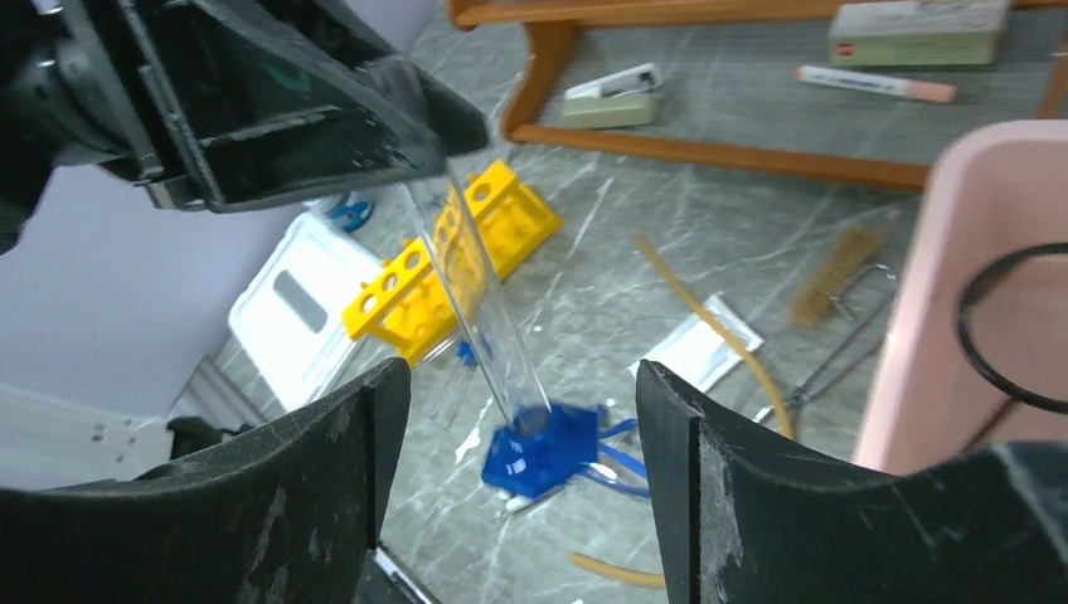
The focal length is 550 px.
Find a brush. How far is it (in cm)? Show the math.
Location: (858, 244)
Edge pixels: (795, 325), (869, 229)
Size in pixels = √((869 - 795)² + (325 - 229)²) = 121 px
Physical size ≈ 9.4 cm
Depth = focal length × physical size / size in pixels = 550 × 9.4 / 121 = 42.7 cm
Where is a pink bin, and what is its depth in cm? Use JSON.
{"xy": [995, 200], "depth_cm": 28.9}
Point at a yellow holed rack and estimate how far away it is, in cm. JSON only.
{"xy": [406, 288], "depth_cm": 53.2}
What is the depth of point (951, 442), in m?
0.341
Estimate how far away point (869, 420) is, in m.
0.246
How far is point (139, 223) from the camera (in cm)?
72.2
